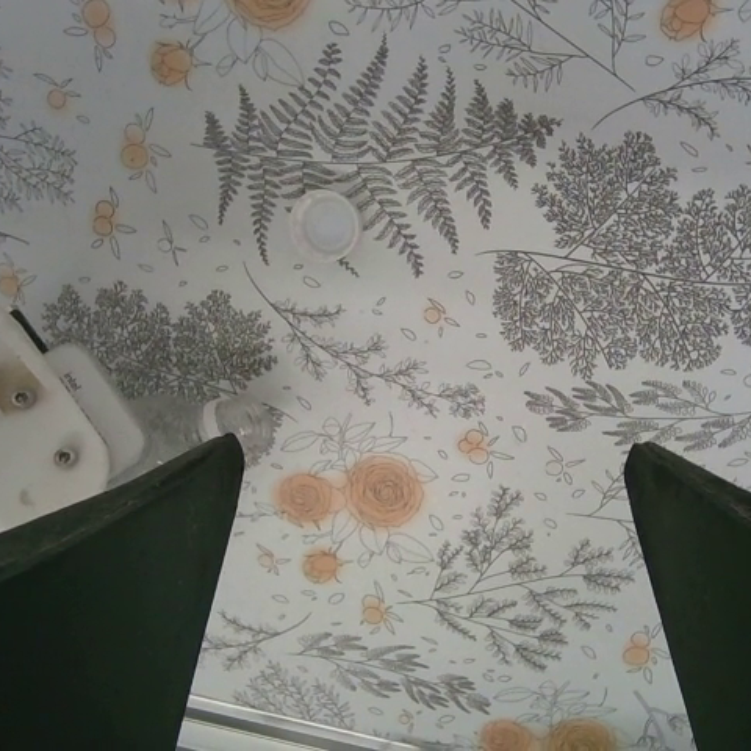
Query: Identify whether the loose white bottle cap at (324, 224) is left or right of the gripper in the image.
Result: To center on the loose white bottle cap at (324, 224), the arm must translate left.
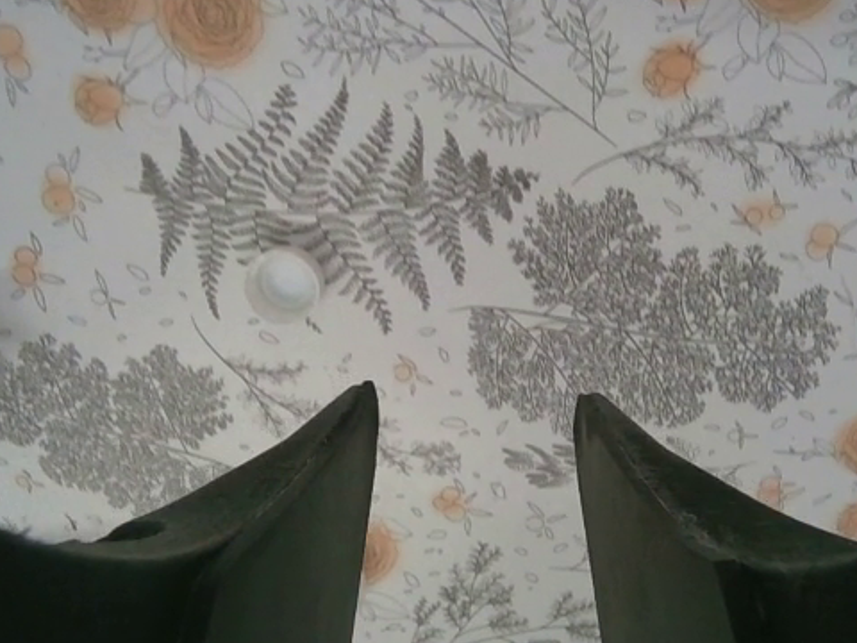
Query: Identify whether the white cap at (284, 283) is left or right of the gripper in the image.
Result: To center on the white cap at (284, 283), the arm must translate left.
